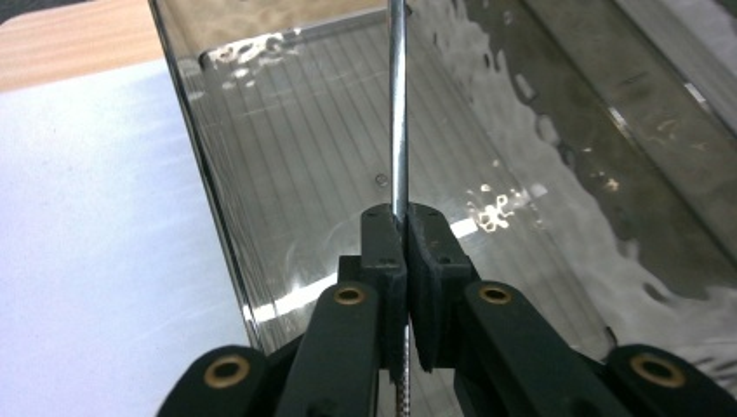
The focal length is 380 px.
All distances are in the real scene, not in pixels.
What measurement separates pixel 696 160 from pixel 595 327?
0.088 metres

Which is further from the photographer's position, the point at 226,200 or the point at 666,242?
the point at 226,200

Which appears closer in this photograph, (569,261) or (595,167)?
(595,167)

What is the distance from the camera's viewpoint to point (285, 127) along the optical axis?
22.3 cm

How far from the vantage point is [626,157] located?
146mm

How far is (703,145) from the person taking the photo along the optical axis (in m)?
0.154

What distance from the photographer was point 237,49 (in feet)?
0.808

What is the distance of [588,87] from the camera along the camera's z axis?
0.152 metres

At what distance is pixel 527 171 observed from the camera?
0.206 meters

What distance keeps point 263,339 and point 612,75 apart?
21.0cm

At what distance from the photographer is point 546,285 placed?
19.3 cm

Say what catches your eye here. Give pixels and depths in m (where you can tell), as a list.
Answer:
- bin wall (537, 174): 0.199 m
- thin shiny steel rod (398, 105)

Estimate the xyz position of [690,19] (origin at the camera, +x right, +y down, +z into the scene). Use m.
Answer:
(0.237, -0.139, 0.276)

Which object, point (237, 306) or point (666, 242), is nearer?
point (666, 242)

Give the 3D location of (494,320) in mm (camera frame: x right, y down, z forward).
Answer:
(21, 19, 63)

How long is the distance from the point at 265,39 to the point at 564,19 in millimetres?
181

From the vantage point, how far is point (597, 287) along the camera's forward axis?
187 mm

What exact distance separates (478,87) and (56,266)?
0.243 m
